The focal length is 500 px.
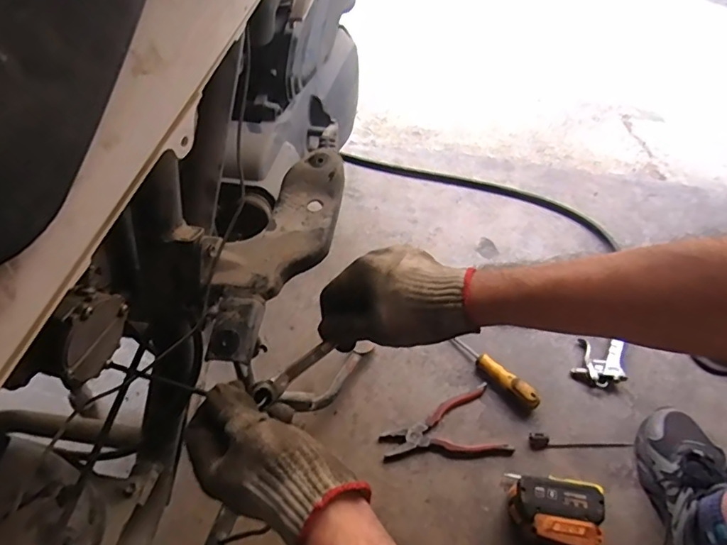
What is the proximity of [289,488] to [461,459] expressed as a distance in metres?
0.515

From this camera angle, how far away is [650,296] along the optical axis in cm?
33.3

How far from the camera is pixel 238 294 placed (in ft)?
1.361

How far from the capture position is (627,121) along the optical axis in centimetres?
156.5

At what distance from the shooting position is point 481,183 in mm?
1167

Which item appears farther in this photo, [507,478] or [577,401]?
[577,401]

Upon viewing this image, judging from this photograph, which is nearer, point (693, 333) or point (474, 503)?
point (693, 333)

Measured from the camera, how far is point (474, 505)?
72.2 centimetres

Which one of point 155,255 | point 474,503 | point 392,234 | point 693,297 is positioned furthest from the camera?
point 392,234

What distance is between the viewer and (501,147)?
129.9 centimetres

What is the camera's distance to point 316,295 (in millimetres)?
966

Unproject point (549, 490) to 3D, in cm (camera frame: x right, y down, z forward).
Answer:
(24.5, 28.6, 65.8)

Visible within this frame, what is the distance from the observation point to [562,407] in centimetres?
81.3

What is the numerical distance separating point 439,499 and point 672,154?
1.280 meters

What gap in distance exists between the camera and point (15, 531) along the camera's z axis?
15.44 inches

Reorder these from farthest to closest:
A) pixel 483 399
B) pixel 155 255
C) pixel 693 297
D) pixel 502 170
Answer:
pixel 502 170 > pixel 483 399 > pixel 155 255 > pixel 693 297

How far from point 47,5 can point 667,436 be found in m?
0.845

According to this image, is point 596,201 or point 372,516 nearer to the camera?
point 372,516

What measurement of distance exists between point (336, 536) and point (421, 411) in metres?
0.536

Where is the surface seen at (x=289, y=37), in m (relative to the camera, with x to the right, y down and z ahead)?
(-0.090, -0.287, 0.610)

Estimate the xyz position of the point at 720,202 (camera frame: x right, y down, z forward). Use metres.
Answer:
(0.806, -0.158, 1.132)

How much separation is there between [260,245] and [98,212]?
0.187m

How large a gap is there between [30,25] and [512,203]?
103.2 cm
